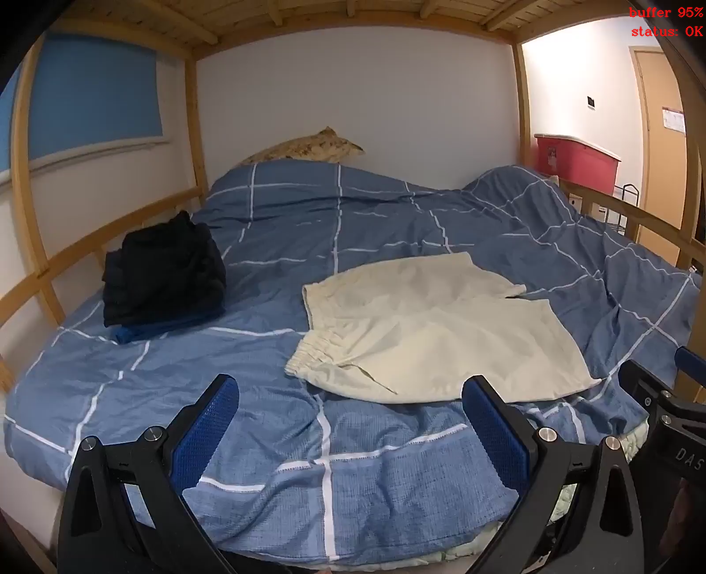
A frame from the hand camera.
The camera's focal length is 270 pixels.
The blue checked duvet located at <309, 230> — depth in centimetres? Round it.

78 centimeters.

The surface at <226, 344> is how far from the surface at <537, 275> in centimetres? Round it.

65 centimeters.

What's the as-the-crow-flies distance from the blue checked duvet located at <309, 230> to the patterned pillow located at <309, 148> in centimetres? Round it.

46 centimeters.

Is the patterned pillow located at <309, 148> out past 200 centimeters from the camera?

Nope.

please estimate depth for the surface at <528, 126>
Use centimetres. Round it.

106 centimeters.

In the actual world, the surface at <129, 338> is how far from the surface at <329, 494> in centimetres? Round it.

45 centimeters.

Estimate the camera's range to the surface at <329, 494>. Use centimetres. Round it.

19 centimeters.

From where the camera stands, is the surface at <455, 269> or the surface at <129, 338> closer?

The surface at <129, 338>.

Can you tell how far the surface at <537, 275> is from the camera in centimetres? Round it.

51 centimeters.

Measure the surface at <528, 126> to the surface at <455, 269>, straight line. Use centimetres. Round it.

133 centimeters.

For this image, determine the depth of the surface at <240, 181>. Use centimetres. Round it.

91 centimeters.

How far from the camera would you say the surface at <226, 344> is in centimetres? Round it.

38 centimeters.

